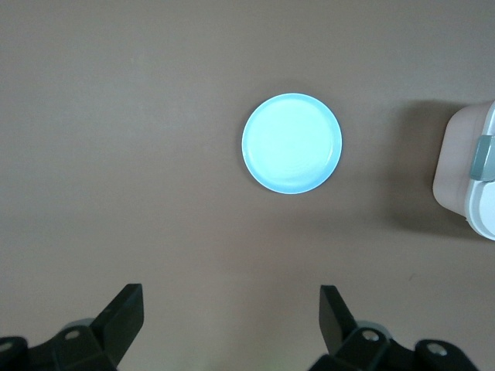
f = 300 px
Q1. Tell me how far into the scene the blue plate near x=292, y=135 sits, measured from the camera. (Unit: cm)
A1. Estimated at 56.7 cm.

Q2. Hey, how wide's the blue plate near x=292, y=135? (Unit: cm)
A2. About 18.5 cm across.

